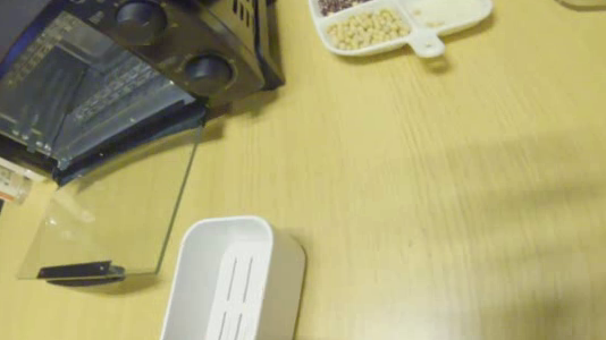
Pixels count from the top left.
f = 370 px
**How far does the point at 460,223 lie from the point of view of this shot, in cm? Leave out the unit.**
19.6

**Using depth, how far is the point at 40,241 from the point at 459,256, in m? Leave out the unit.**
0.527

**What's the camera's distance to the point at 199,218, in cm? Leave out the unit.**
29.4

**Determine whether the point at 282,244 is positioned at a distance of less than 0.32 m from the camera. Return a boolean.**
true

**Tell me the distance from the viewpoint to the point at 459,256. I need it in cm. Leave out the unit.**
18.5

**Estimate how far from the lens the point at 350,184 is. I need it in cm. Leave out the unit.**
24.6

